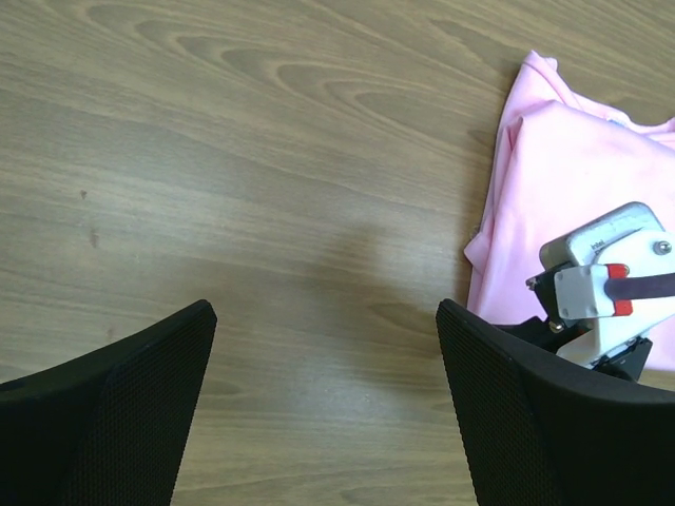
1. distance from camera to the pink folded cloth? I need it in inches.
12.6 in
